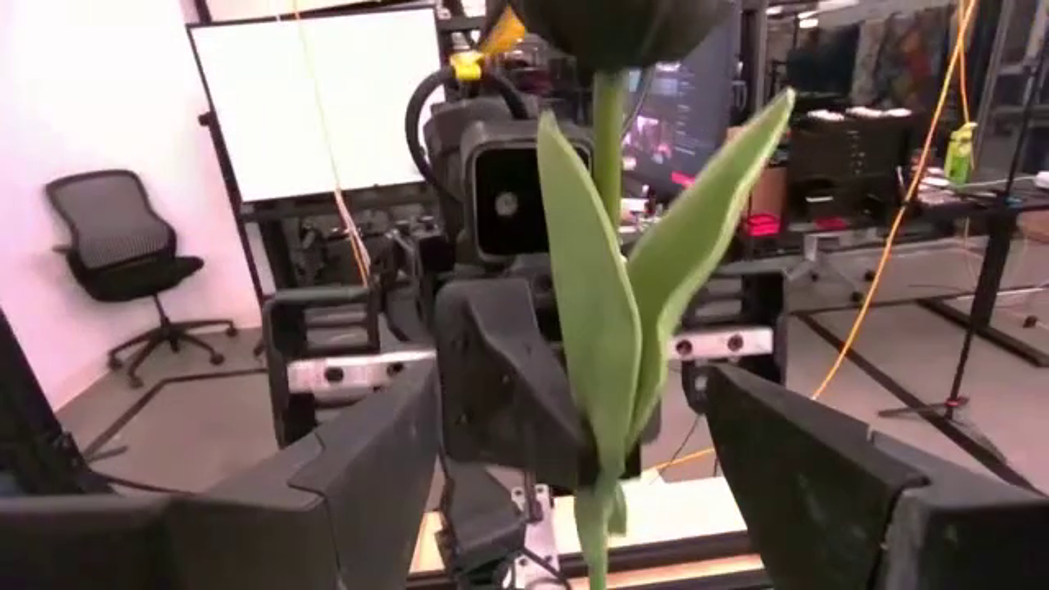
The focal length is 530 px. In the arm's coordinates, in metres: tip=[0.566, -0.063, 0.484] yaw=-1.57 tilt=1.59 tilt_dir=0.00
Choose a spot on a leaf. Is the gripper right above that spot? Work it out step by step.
Leaf: at (679, 251)
Where the gripper would land: (586, 386)
Offset right in the image ≈ 0.019 m
Offset up in the image ≈ 0.002 m
Image right, in the arm's axes = (cos(yaw), sin(yaw)) = (cos(-1.57), sin(-1.57)) = (0.001, -1.000)
Image up, in the arm's axes = (-sin(yaw), cos(yaw)) = (1.000, 0.001)
Move = offset right × image right + offset up × image up = 0.019 × (0.001, -1.000) + 0.002 × (1.000, 0.001) = (0.002, -0.019) m
Goal = tip + move = (0.566, -0.063) + (0.002, -0.019) = (0.568, -0.082) m
Length of the move = √(0.002² + (-0.019)²) = 0.019 m
Lined up (within 0.02 m)? 0.019 < 0.02, so yes
